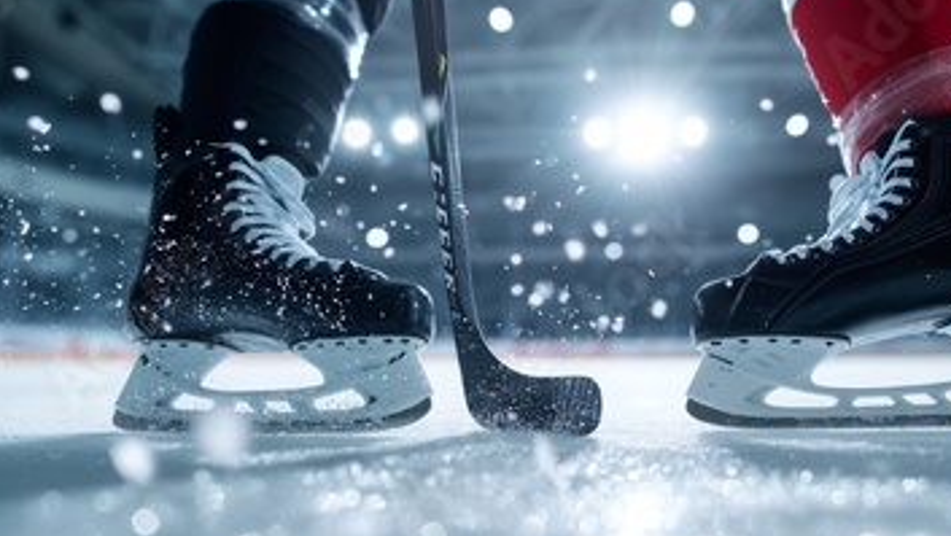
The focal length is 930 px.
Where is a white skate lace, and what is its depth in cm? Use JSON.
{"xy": [863, 197], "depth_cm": 68.2}
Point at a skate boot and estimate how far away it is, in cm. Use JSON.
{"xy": [914, 278], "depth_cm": 63.0}
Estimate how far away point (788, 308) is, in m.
0.64
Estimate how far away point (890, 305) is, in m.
0.64
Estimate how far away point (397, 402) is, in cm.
67.0
